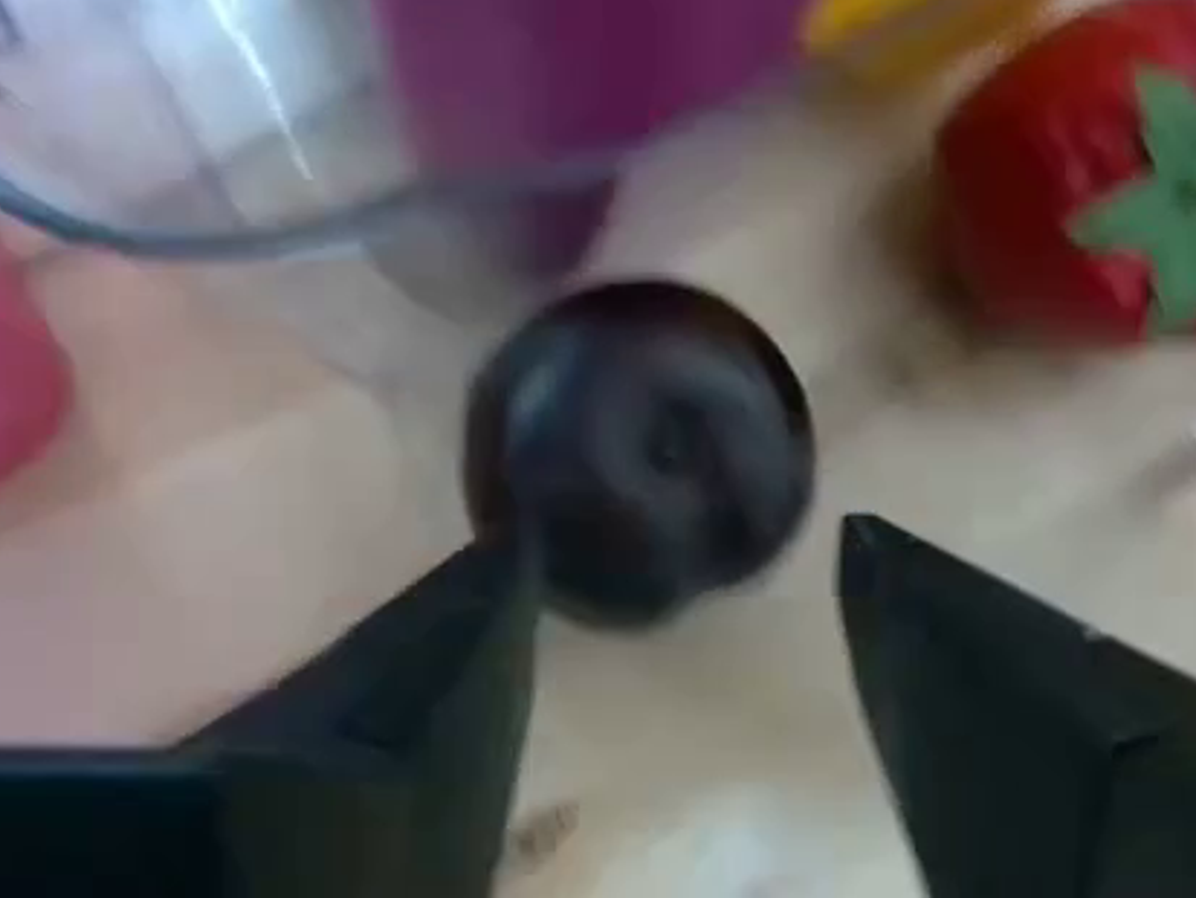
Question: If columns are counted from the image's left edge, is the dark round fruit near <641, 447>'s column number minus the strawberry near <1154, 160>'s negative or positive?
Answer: Negative.

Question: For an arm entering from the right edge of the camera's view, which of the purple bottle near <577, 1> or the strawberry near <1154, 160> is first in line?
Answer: The strawberry.

